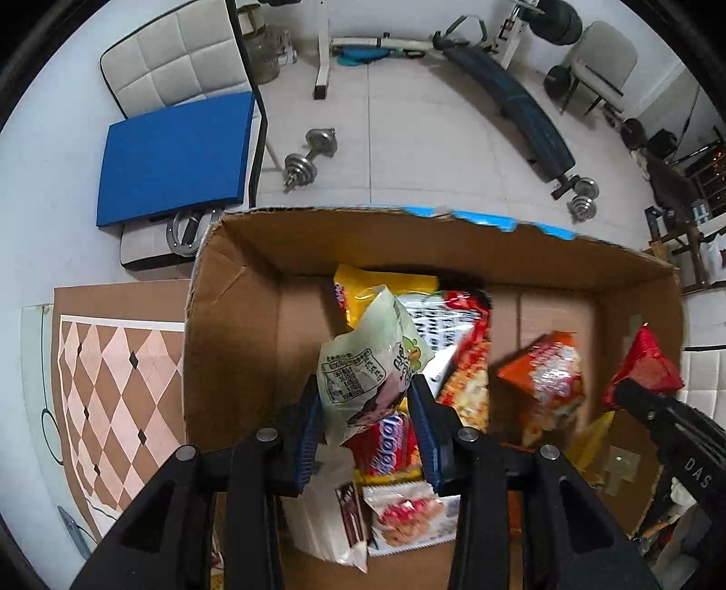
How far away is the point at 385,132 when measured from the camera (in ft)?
3.53

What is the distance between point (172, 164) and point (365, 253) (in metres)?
0.60

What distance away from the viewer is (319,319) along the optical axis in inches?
8.28

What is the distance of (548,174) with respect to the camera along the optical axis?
40.51 inches

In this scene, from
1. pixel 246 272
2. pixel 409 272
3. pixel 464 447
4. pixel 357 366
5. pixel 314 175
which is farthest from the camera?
pixel 314 175

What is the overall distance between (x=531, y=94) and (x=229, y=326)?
2106 millimetres

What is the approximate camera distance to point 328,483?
0.15 metres

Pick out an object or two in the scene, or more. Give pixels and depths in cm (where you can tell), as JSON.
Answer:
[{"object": "brown-and-pink diamond-pattern mat", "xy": [114, 386]}, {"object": "pale green bag", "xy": [363, 363], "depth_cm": 10.2}]

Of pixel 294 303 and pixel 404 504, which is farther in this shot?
pixel 294 303

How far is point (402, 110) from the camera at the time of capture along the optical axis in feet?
3.62

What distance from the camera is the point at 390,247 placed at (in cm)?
14.7

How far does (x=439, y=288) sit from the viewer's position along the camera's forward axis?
190 millimetres

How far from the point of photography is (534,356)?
0.588 feet

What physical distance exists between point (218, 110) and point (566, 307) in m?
0.74

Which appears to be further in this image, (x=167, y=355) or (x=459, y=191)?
(x=459, y=191)

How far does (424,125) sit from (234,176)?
3.277 ft

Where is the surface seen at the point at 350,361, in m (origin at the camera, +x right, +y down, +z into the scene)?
(-0.005, 0.020, 0.103)

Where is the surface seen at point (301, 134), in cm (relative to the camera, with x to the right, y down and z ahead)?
(-28.2, -77.9, 106.5)
